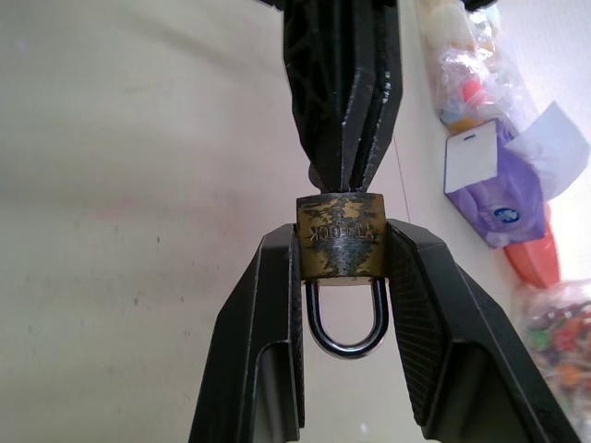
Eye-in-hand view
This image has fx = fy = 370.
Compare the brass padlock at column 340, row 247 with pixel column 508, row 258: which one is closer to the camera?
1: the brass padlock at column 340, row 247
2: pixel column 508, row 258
1: the brass padlock at column 340, row 247
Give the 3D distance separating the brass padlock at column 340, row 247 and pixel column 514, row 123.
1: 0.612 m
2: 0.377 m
2: 0.377 m
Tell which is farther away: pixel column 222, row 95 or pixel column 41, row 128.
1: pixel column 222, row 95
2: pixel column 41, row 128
1: pixel column 222, row 95
